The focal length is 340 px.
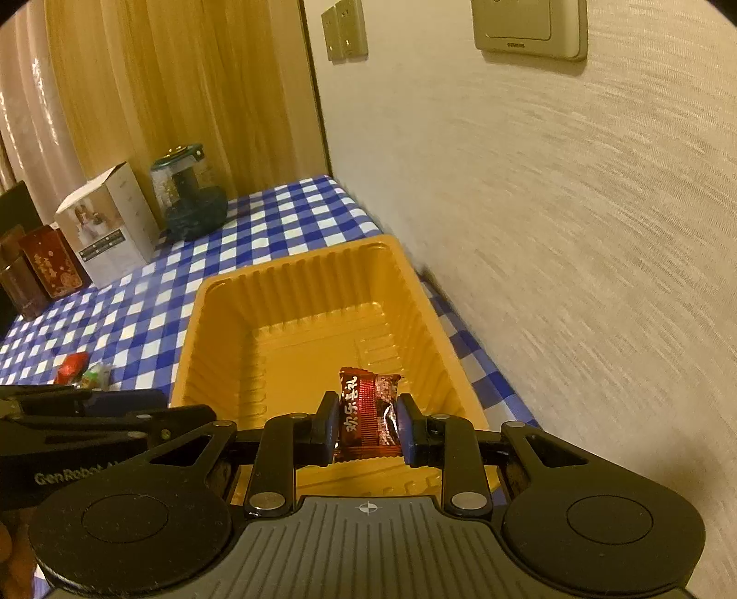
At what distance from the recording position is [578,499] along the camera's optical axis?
0.051 m

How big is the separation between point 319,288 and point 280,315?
0.053 meters

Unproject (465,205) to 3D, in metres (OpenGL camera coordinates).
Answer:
(0.080, 0.091, -0.261)

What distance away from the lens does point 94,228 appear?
1.476ft

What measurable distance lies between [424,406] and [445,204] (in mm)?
176

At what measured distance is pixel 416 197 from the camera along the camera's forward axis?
348 mm

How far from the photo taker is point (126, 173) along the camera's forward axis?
0.498m

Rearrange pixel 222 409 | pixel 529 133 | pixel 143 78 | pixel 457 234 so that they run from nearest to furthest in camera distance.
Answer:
pixel 529 133, pixel 222 409, pixel 457 234, pixel 143 78

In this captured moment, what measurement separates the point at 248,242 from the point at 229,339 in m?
0.246

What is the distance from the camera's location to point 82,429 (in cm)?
9.1

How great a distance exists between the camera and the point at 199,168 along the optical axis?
50.0 centimetres

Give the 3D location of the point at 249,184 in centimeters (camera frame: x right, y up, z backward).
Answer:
(-24.4, 28.0, -65.3)

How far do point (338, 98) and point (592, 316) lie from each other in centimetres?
50.2

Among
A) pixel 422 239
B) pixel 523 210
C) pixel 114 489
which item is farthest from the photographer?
pixel 422 239

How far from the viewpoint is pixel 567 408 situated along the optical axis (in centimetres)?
20.6

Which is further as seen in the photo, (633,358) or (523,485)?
(633,358)

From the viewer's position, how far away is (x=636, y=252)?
0.122 meters

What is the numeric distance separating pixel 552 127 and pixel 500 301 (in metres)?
0.145

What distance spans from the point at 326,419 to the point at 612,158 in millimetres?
164

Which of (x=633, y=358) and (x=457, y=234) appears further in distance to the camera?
(x=457, y=234)

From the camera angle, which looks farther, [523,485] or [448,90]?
[448,90]

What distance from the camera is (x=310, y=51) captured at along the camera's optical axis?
51.4cm

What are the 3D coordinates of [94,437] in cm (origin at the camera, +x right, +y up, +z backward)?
(-9.8, -4.3, -9.0)
